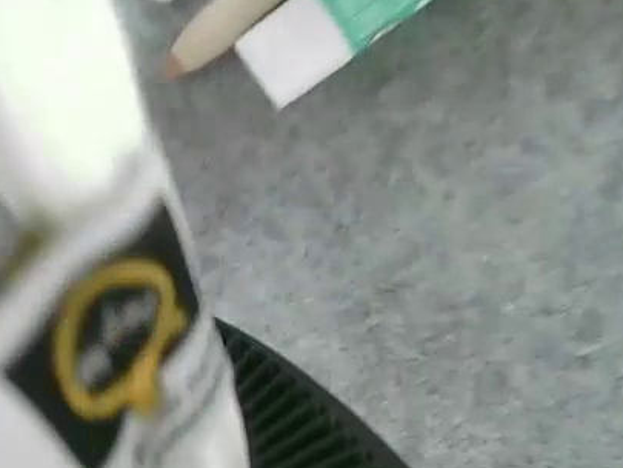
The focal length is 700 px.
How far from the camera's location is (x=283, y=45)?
16.8 centimetres

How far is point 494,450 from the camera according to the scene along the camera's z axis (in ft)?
0.730

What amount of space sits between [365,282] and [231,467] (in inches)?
4.37

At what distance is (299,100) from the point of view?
180 mm

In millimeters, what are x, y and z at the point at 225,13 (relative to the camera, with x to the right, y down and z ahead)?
(-20, -52, 165)

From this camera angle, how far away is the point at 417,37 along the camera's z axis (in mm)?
178

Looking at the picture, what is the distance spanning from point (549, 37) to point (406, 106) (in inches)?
1.49

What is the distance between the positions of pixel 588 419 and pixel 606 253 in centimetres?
5.3

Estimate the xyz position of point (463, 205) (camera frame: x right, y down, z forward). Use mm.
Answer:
(40, -8, 194)

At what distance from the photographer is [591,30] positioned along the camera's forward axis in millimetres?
183

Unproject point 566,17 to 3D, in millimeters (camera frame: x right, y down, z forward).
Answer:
(62, -53, 181)

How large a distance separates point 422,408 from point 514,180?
0.238 feet

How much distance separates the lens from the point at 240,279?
0.193 m

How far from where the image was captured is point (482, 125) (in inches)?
7.38

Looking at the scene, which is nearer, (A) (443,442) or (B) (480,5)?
(B) (480,5)

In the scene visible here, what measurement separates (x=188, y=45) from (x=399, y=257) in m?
0.080

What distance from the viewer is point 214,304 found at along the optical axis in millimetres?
195

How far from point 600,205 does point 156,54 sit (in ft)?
0.408

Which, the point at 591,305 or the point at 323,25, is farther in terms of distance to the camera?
the point at 591,305

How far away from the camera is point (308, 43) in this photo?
16.8 centimetres
